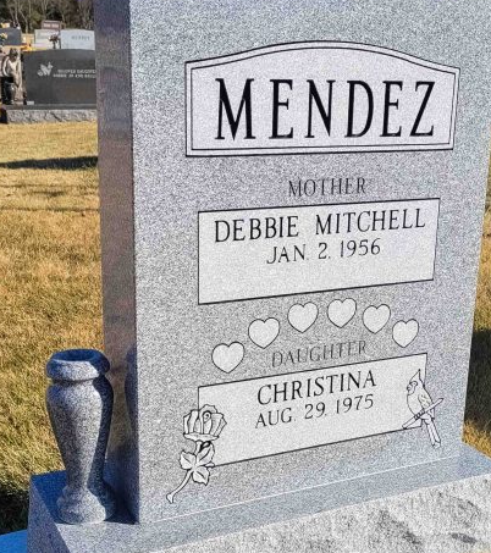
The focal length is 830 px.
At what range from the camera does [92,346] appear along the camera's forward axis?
4743mm

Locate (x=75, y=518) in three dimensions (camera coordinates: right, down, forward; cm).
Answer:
(-46, 66, 223)

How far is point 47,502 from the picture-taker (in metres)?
2.35

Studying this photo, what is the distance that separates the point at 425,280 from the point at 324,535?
0.83 meters

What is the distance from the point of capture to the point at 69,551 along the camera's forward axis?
2125mm

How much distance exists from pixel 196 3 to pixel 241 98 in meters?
0.25

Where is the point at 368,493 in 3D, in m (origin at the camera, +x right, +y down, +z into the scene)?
(0.37, 0.66, 2.47)

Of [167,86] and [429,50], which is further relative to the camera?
[429,50]

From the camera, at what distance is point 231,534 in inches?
87.9

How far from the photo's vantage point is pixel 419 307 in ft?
8.46

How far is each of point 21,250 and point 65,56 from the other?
10547 mm

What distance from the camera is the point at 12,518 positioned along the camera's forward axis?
3068 mm

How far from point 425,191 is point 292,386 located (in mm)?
707

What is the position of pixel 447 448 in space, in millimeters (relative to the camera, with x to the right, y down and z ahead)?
(675, 575, 2732)

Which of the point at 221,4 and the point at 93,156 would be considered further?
the point at 93,156

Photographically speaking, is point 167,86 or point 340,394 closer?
point 167,86

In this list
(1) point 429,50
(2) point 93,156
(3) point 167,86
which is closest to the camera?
(3) point 167,86

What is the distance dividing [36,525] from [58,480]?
0.47ft

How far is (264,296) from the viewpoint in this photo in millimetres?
2310

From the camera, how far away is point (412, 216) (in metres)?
2.49

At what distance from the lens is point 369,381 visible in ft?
8.36

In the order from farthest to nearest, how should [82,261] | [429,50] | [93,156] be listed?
[93,156] > [82,261] > [429,50]

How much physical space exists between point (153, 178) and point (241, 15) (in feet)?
1.50
